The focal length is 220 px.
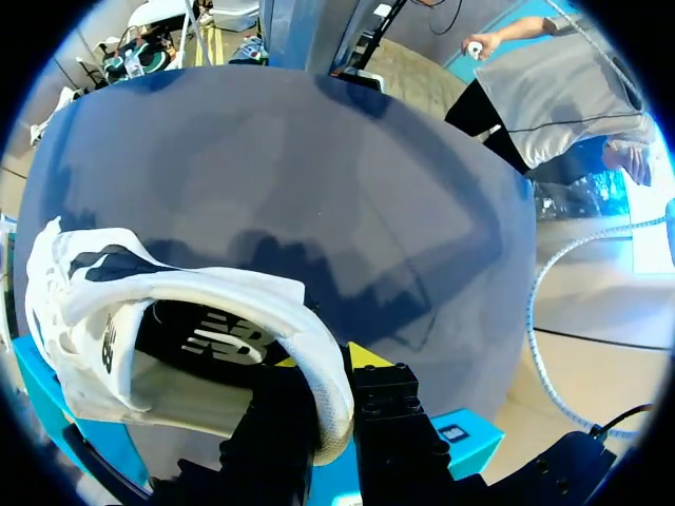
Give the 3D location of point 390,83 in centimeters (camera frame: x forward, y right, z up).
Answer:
(124.8, 40.9, 129.7)

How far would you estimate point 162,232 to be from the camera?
250 mm

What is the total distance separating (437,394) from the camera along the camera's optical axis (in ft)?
1.17

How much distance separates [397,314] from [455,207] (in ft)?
0.76

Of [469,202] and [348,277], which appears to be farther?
[469,202]

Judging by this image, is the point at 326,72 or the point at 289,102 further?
the point at 326,72

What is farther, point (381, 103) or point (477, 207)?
point (477, 207)

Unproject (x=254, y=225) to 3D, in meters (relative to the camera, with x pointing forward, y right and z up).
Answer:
(0.286, -0.110, 0.045)

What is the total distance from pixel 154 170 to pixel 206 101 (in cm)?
14.6

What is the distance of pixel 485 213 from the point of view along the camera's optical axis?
1.307ft

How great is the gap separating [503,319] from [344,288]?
419 mm

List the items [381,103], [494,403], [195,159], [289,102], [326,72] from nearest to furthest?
1. [195,159]
2. [289,102]
3. [381,103]
4. [494,403]
5. [326,72]

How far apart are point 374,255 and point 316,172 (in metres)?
0.15

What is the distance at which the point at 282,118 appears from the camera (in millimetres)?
297

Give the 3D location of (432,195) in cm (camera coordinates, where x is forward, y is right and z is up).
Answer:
(36.0, 17.3, 11.1)

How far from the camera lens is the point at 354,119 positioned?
0.33m

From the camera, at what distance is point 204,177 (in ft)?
0.88

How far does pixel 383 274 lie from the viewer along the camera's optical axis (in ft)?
1.08

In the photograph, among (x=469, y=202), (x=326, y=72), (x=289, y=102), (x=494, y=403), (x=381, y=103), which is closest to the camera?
(x=289, y=102)

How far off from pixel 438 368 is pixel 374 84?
1103 millimetres

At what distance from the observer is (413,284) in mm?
344

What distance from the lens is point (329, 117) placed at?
317 millimetres

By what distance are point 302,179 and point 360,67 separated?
1147 millimetres
